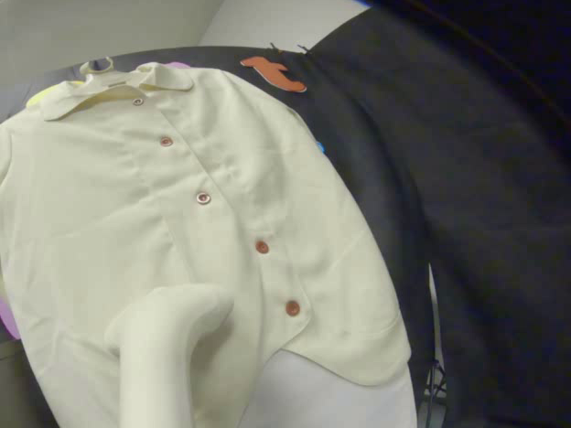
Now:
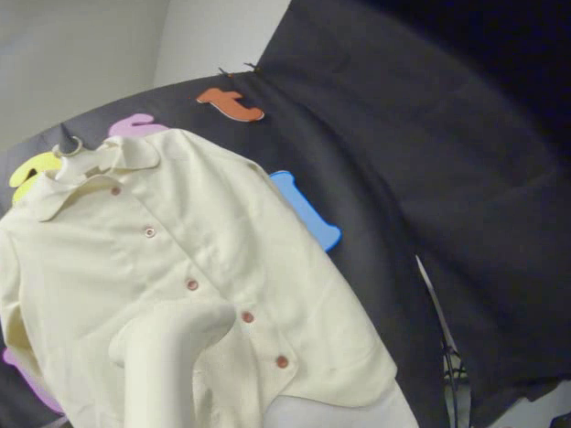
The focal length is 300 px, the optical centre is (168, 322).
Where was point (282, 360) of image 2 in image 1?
[293, 306]
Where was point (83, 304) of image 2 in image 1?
[70, 201]
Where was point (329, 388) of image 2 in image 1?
[339, 354]
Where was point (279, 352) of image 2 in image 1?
[291, 296]
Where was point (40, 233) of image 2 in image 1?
[44, 131]
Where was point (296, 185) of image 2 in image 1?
[325, 157]
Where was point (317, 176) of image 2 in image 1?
[348, 158]
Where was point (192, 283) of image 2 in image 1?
[204, 197]
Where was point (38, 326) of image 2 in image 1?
[11, 218]
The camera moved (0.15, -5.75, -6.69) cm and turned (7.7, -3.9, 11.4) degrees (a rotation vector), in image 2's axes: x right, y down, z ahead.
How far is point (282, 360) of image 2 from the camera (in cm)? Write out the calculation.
Match in image 1: (293, 306)
Lens distortion: too large to triangulate
Depth by eye ≈ 33.2 cm
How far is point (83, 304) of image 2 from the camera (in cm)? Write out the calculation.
Match in image 1: (70, 201)
Lens distortion: too large to triangulate
Depth by eye ≈ 36.6 cm
